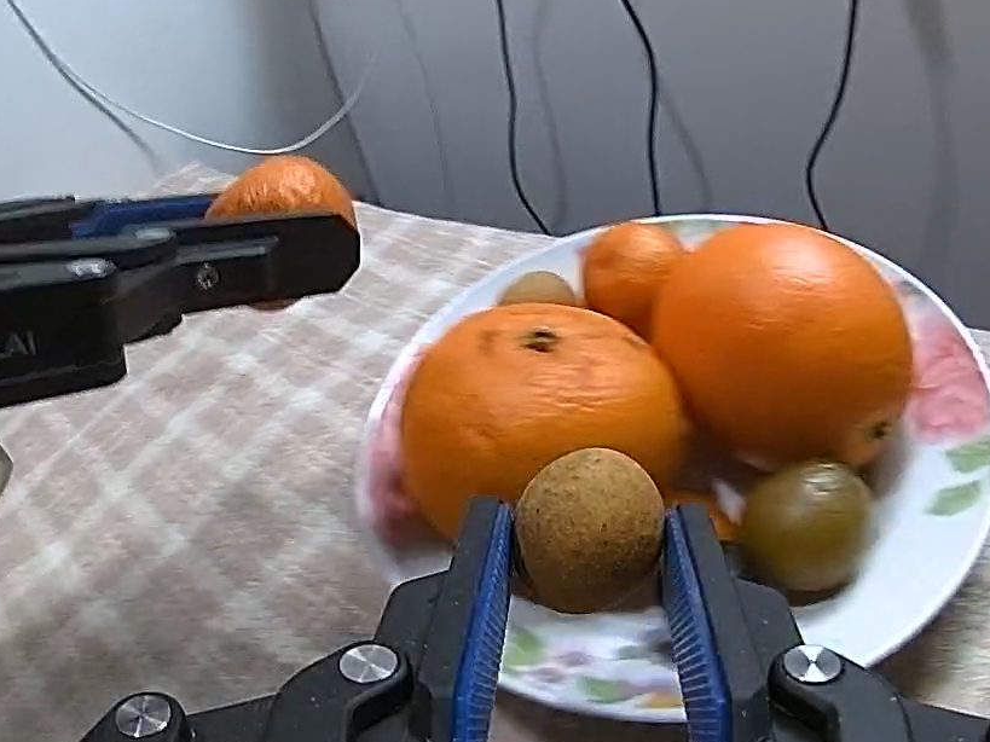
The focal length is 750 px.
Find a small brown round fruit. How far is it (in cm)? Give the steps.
Pixel: (590, 529)
Edges: (583, 450), (599, 612)
Span in pixels = sqrt((599 - 583)**2 + (612 - 450)**2) = 163 px
Real span ~ 2.7 cm
Distance = focal length * real span / span in pixels = 750 * 2.7 / 163 = 12.4 cm
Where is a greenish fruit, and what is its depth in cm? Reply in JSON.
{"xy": [808, 523], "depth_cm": 15.8}
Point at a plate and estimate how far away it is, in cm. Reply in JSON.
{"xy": [938, 539], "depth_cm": 15.8}
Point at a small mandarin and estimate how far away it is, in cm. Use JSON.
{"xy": [630, 273], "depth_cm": 22.6}
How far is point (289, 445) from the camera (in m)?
0.258
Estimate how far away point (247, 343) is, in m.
0.308
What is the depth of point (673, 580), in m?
0.106
